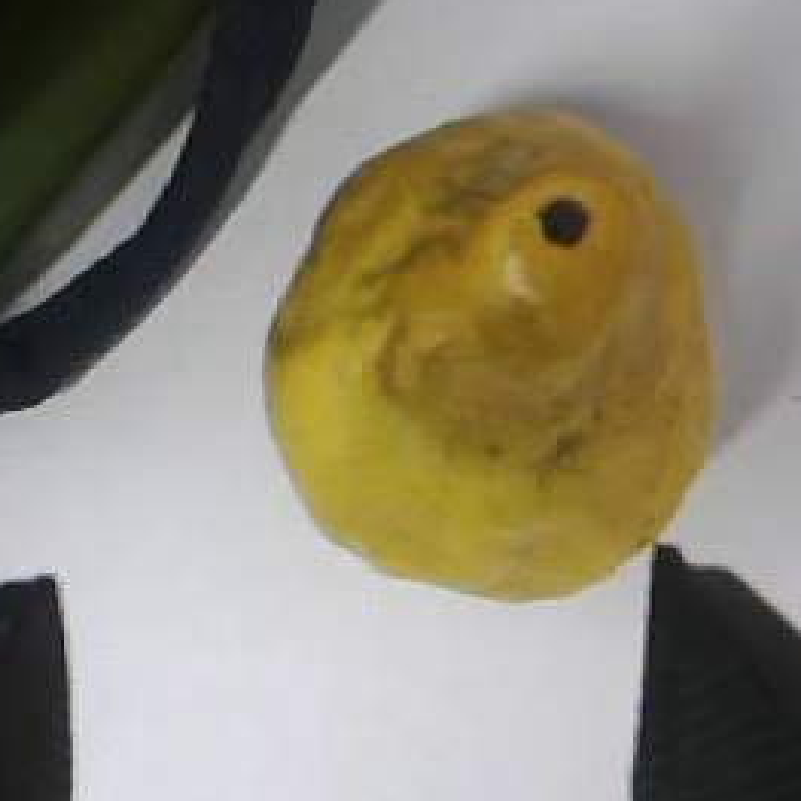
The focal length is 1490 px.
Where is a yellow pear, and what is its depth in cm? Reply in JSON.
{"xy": [488, 342], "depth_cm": 19.9}
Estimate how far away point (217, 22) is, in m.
0.254
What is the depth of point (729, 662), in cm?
10.0
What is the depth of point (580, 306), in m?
0.192
